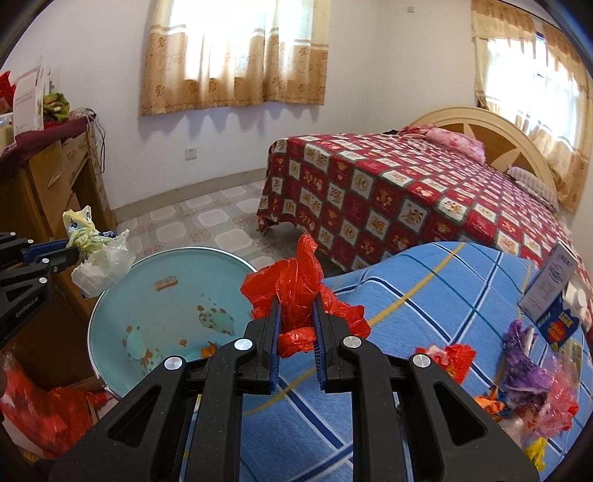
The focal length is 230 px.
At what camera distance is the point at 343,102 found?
6.906 ft

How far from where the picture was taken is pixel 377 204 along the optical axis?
0.698 m

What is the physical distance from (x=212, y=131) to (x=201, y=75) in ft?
1.518

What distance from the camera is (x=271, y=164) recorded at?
3.481ft

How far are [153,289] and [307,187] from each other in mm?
765

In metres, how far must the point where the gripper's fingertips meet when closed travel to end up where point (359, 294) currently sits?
0.141

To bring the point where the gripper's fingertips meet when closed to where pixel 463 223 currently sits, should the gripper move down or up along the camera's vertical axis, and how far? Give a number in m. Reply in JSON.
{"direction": "up", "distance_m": 0.091}

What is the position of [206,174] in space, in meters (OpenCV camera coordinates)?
(-0.685, -0.544, 1.671)

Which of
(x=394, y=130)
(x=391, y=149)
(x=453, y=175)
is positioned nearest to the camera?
(x=453, y=175)

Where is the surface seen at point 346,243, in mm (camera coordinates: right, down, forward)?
(204, -2, 869)

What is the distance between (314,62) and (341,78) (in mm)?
473

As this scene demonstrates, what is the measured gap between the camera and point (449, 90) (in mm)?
1611

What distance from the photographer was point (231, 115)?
4.942 ft

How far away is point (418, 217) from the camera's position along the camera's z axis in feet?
1.940

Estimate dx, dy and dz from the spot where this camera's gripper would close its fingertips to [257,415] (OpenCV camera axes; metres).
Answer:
(-0.031, 0.105, 0.020)

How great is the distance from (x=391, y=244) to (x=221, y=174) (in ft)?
4.936

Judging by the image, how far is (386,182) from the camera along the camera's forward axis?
2.106 feet

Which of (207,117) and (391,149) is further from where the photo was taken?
(207,117)

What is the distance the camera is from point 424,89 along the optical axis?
1.835 metres

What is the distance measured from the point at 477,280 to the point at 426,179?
49.9cm

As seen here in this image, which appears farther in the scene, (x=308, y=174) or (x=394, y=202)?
(x=308, y=174)

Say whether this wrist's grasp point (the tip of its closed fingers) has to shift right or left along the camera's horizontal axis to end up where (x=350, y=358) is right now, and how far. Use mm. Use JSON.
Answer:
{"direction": "right", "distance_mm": 18}

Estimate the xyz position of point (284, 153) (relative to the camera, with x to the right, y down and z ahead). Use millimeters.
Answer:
(-42, -409, 991)

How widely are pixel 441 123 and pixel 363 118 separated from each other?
971mm

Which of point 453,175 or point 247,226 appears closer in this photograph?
point 453,175

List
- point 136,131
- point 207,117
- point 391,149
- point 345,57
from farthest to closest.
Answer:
point 345,57 → point 207,117 → point 136,131 → point 391,149

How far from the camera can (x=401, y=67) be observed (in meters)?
1.890
